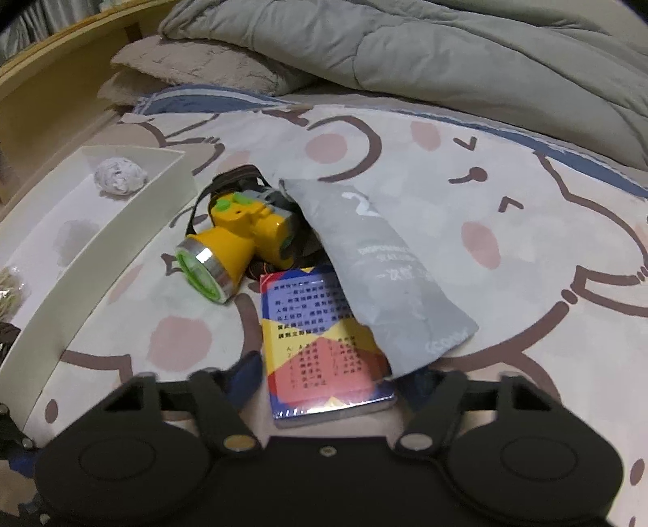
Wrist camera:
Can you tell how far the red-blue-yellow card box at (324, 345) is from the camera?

13.4 centimetres

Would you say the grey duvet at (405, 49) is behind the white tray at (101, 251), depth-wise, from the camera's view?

Yes

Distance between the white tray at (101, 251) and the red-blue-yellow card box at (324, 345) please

20.0 centimetres

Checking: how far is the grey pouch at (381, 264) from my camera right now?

14.6 centimetres

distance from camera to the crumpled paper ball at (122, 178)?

26.7 centimetres

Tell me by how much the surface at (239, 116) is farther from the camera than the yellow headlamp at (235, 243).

17.2 centimetres

